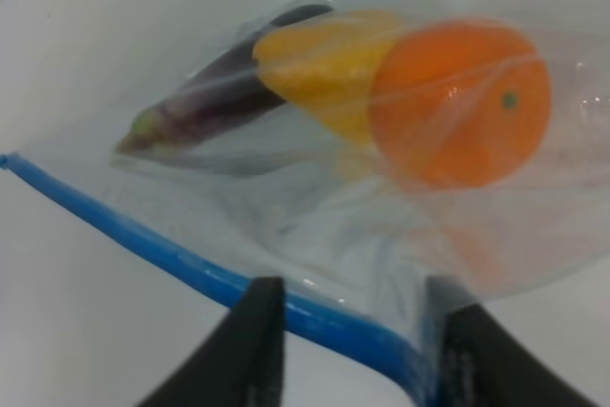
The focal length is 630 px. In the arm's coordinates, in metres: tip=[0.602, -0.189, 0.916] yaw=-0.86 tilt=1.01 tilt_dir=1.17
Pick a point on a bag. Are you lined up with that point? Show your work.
Bag: pixel (369, 155)
Going straight down, the gripper lands at: (579, 395)
Gap right in the image ~ -0.087 m
Gap up in the image ~ 0.126 m
Image right, in the arm's axes = (cos(yaw), sin(yaw)) = (cos(-0.86), sin(-0.86)) = (0.652, -0.758)
Image up, in the arm's axes = (-sin(yaw), cos(yaw)) = (0.758, 0.652)
Move = gap right * image right + gap up * image up = -0.087 * (0.652, -0.758) + 0.126 * (0.758, 0.652) = (0.039, 0.148) m
New position = tip + move = (0.602, -0.189) + (0.039, 0.148) = (0.641, -0.041) m
Length of the move = sqrt(0.039**2 + 0.148**2) = 0.153 m
Lined up (within 0.02 m)? 0.153 >= 0.02, so no
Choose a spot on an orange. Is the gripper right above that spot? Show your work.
Orange: pixel (461, 102)
Going straight down, the gripper lands at: (579, 395)
Gap right in the image ~ -0.029 m
Gap up in the image ~ 0.135 m
Image right, in the arm's axes = (cos(yaw), sin(yaw)) = (cos(-0.86), sin(-0.86)) = (0.652, -0.758)
Image up, in the arm's axes = (-sin(yaw), cos(yaw)) = (0.758, 0.652)
Move = gap right * image right + gap up * image up = -0.029 * (0.652, -0.758) + 0.135 * (0.758, 0.652) = (0.083, 0.110) m
New position = tip + move = (0.602, -0.189) + (0.083, 0.110) = (0.685, -0.079) m
Length of the move = sqrt(0.083**2 + 0.110**2) = 0.138 m
Lined up (within 0.02 m)? 0.138 >= 0.02, so no
